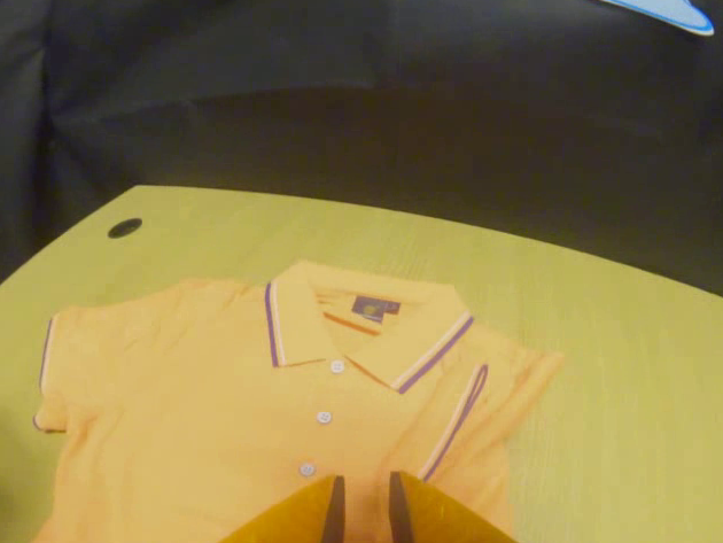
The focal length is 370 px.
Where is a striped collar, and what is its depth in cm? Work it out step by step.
Position in the image: (313, 289)
Edges: (267, 312), (454, 344)
Span in the image = sqrt((454 - 267)^2 + (344 - 312)^2) = 190 px
Actual span ≈ 15.9 cm
Distance from the camera = focal length * actual span / span in the image = 370 * 15.9 / 190 = 31.0 cm
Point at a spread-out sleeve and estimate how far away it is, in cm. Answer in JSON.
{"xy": [110, 341], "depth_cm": 25.9}
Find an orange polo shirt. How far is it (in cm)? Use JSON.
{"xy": [232, 389], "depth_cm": 24.4}
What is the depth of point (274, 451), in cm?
20.9
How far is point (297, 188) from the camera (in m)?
0.496
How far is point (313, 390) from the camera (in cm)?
25.0
